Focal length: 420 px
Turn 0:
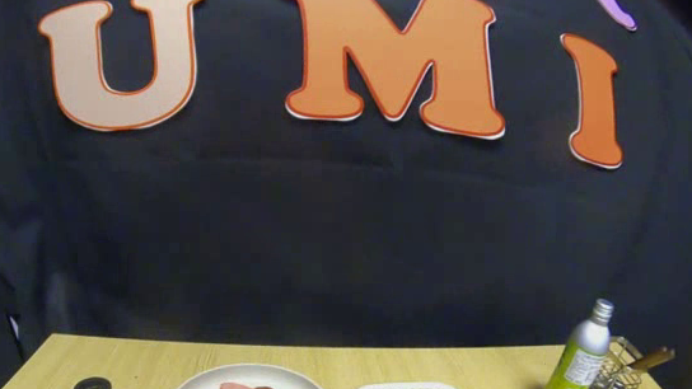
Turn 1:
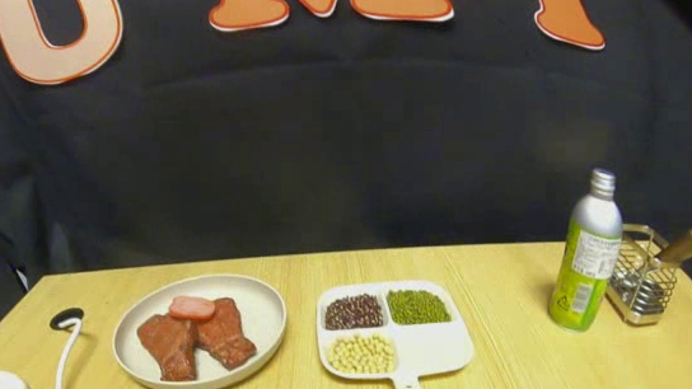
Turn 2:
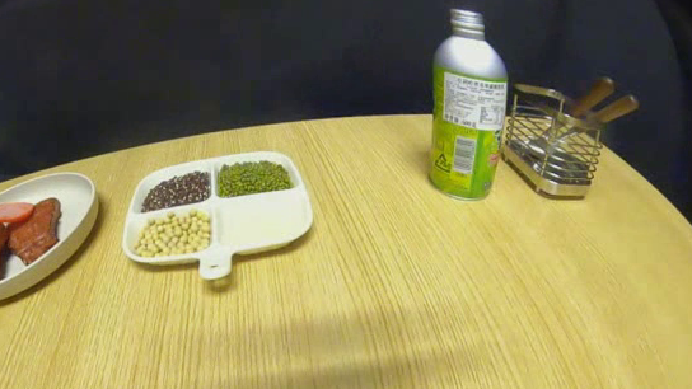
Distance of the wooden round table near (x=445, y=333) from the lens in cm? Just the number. 24.7
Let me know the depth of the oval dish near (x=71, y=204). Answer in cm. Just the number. 37.3
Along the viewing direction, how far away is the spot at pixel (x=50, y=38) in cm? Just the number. 47.5
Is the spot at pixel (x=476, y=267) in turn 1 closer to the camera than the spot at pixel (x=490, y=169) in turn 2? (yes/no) No.
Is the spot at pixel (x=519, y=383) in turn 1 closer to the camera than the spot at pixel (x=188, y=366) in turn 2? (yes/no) No.
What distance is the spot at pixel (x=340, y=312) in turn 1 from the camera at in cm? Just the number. 44.4
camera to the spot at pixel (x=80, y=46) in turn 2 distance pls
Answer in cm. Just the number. 49.7
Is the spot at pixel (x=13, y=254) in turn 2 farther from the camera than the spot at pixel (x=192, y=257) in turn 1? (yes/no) No.
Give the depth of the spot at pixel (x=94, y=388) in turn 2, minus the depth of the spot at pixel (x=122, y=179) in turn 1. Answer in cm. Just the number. -49.6
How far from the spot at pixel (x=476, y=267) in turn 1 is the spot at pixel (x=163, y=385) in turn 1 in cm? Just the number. 44.2
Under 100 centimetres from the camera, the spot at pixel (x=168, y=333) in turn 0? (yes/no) Yes.
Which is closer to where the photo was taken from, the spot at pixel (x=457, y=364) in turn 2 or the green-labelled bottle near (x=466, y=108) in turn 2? spot at pixel (x=457, y=364) in turn 2
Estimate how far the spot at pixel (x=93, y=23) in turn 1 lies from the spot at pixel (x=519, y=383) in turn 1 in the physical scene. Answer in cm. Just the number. 80.4
